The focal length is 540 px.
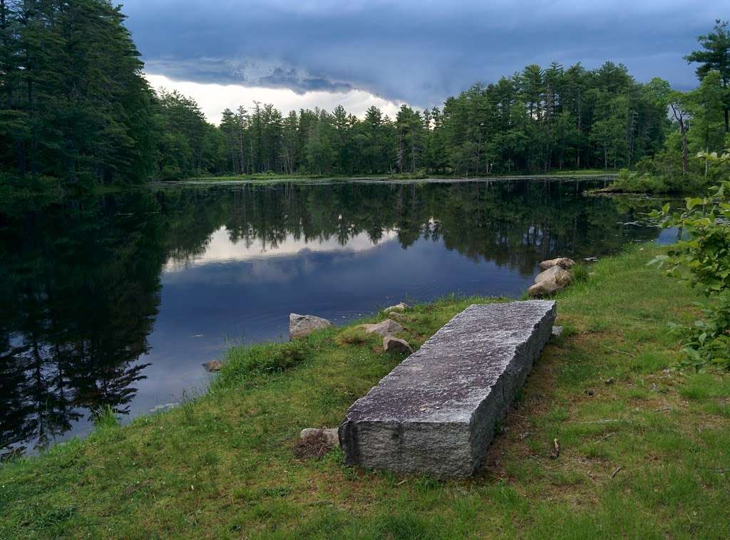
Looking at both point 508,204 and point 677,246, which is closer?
point 677,246

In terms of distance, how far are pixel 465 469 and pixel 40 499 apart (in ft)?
14.5

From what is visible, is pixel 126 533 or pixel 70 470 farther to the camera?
pixel 70 470

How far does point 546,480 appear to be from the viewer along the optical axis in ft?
17.4

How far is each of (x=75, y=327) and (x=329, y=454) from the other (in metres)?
11.3

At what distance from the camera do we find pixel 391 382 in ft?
21.2

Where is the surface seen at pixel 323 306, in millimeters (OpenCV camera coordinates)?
(-1285, 1131, 16688)

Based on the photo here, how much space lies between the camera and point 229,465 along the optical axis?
20.0 ft

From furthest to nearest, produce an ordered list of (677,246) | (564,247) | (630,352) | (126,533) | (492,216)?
(492,216) → (564,247) → (630,352) → (126,533) → (677,246)

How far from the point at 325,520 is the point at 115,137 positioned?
205ft

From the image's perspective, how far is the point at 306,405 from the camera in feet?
25.7

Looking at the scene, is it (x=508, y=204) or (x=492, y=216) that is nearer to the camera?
(x=492, y=216)

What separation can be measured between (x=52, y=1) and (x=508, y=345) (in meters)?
58.7

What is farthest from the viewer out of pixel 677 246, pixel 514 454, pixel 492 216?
pixel 492 216

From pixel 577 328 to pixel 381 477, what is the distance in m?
6.31

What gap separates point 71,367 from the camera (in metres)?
11.8

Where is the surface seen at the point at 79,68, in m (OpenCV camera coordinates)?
(-27.71, -19.54, 52.56)

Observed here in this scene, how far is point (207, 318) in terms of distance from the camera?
15781 millimetres

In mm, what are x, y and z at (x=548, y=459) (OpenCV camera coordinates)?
(1930, 1998, 5695)

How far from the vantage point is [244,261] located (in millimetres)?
24422

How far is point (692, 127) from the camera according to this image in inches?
2179

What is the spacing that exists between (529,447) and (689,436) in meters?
1.77

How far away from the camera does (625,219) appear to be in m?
32.9
